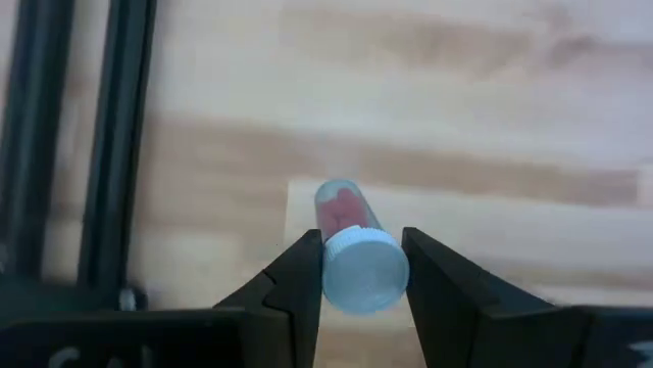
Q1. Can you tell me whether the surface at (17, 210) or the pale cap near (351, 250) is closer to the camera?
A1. I'd say the pale cap near (351, 250).

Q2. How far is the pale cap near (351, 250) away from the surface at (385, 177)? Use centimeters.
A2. Somewhere around 16.0cm.

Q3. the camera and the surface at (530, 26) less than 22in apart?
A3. yes

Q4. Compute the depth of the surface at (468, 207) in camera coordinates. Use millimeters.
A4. 251mm, roughly.

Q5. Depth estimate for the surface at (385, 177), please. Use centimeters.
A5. Maybe 24.7cm.

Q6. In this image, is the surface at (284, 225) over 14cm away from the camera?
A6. yes

